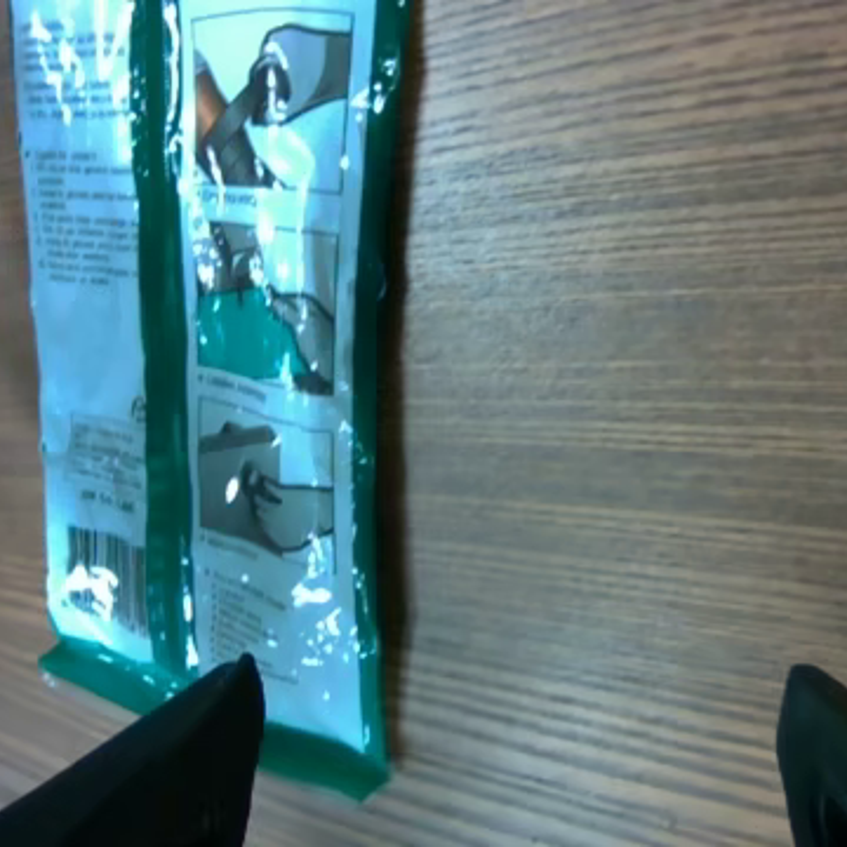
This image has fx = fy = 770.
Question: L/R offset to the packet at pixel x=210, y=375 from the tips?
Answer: 84 millimetres to the left

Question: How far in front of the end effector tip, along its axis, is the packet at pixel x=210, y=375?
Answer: ~120 millimetres

